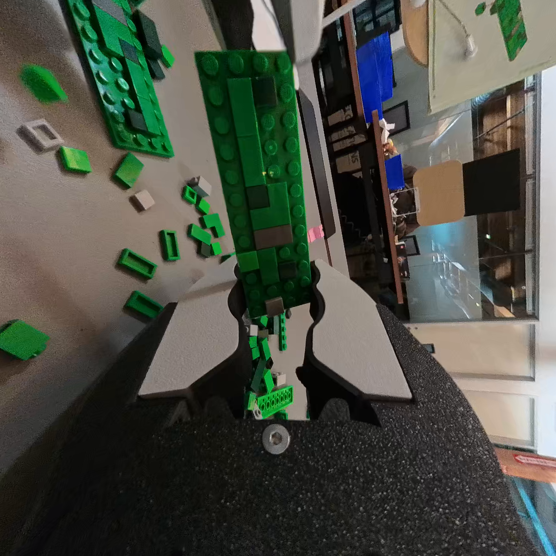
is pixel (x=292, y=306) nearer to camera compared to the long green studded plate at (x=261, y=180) No.
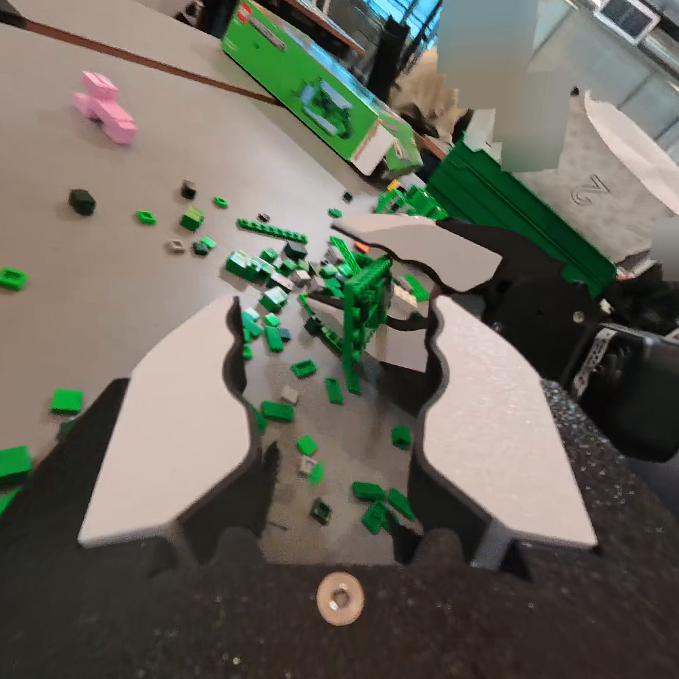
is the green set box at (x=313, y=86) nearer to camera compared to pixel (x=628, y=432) No.
